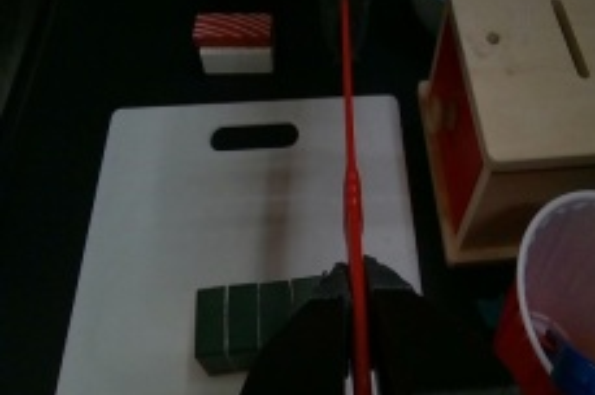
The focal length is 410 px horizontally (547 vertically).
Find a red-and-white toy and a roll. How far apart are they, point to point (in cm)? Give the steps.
Red-and-white toy: at (232, 37), depth ~ 37.5 cm
Roll: at (268, 318), depth ~ 27.3 cm
Gap across the image ~ 18.6 cm
Depth gap = 37.5 - 27.3 = 10.2 cm
Total distance = sqrt(gap across the image**2 + depth gap**2) = sqrt(18.6**2 + 10.2**2) = 21.2 cm
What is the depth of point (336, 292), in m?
0.116
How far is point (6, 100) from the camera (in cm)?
37.6
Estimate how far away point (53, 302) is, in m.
0.313
